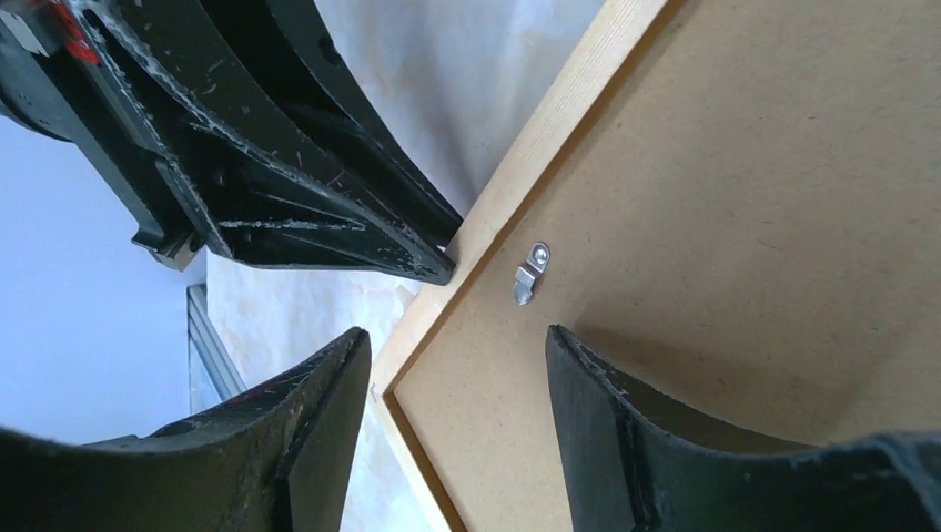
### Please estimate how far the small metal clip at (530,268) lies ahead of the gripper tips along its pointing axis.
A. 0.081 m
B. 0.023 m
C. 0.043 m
B

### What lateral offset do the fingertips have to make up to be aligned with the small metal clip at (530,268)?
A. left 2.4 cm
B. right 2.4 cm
B

